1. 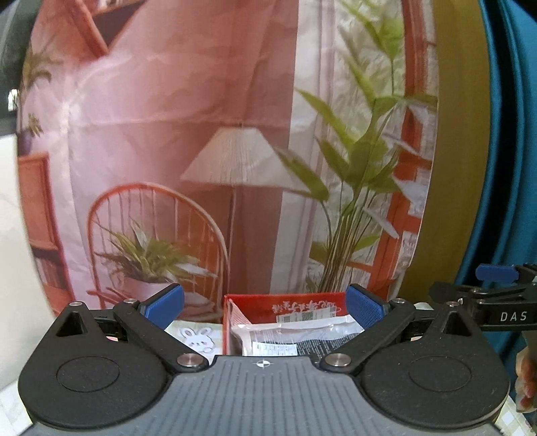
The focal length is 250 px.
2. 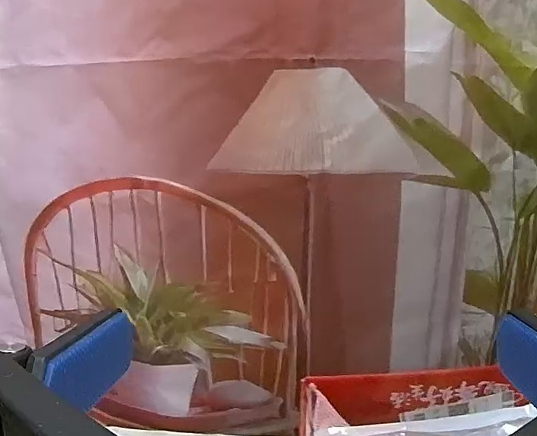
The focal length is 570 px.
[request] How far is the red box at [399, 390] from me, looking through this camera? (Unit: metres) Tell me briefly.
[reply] About 0.570 meters.
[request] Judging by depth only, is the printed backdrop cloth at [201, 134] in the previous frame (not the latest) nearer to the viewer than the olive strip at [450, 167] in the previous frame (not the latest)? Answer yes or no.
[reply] Yes.
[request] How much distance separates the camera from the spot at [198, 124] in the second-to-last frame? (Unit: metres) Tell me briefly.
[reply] Roughly 0.481 meters from the viewpoint.
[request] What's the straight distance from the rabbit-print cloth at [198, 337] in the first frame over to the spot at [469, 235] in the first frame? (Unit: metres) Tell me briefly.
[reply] About 0.856 meters apart.
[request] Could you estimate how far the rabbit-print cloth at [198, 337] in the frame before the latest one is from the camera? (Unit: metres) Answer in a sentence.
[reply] The camera is 0.509 meters from the rabbit-print cloth at [198, 337] in the frame before the latest one.
